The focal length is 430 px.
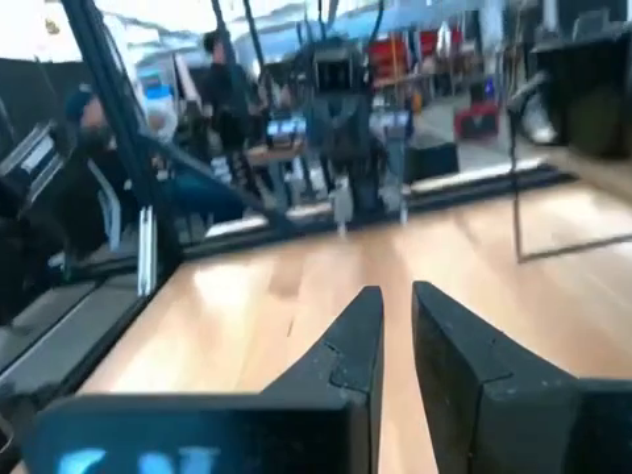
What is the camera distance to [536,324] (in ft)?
1.221

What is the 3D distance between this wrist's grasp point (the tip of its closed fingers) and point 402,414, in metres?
0.241

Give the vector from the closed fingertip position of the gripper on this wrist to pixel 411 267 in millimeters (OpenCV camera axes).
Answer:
(103, 20, 425)

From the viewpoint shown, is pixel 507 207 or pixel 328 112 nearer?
pixel 328 112

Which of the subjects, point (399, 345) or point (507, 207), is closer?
point (399, 345)

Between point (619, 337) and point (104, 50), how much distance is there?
75.5 cm

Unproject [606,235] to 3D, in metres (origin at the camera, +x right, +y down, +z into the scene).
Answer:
(0.353, -0.002, 0.491)

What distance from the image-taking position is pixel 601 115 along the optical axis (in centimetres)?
29.1

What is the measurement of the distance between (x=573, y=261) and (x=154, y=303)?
0.538 meters

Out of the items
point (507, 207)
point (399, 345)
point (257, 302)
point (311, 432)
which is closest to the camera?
point (311, 432)

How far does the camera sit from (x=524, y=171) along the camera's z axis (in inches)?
29.17

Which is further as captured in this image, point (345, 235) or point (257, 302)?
point (345, 235)

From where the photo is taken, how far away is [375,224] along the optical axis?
2.305 feet

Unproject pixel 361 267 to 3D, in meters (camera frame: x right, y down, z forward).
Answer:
(0.061, 0.041, 0.566)

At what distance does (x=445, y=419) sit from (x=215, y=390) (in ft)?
1.176

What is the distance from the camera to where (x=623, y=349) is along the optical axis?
31.8 cm

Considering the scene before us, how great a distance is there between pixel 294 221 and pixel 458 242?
293 millimetres

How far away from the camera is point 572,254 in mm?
469

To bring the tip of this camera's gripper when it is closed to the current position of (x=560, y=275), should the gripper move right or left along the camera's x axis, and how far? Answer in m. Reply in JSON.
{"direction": "right", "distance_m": 0.242}

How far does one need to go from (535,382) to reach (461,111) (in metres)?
3.402

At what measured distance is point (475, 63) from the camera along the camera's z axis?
3.049 metres

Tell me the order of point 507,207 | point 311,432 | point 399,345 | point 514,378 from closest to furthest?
point 311,432
point 514,378
point 399,345
point 507,207

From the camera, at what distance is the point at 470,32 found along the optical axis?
300.1cm

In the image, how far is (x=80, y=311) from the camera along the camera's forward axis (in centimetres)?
64.0

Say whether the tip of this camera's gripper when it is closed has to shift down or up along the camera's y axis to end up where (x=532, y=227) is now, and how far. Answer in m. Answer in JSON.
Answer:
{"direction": "up", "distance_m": 0.032}

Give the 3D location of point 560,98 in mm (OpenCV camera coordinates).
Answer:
(192, -109, 320)

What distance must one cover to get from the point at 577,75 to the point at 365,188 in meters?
0.434
